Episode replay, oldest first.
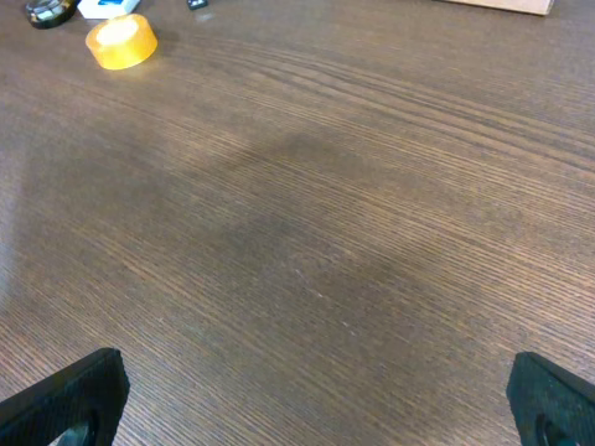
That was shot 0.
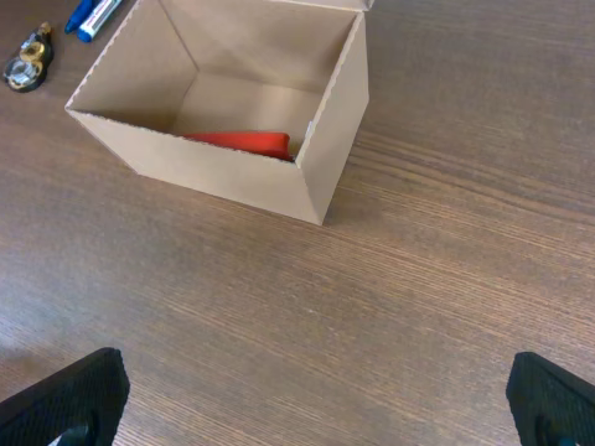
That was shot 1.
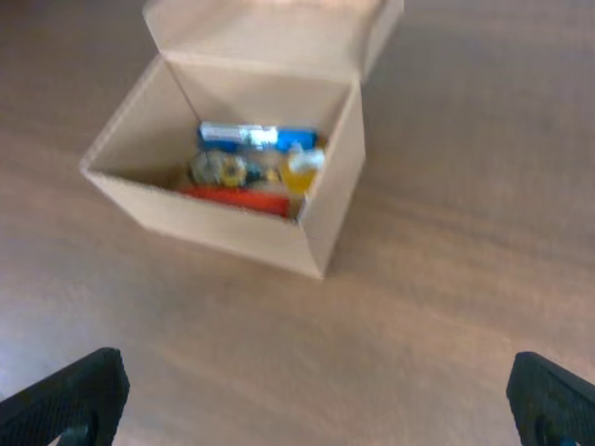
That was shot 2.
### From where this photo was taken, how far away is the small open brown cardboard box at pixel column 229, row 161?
Approx. 0.413m

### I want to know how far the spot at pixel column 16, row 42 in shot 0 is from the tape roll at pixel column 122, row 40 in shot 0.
Approx. 0.155m

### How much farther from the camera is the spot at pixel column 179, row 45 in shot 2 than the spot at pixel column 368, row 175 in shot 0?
0.136m

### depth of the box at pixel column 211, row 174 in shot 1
Approx. 0.317m

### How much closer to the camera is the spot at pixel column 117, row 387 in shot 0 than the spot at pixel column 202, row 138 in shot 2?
0.339m

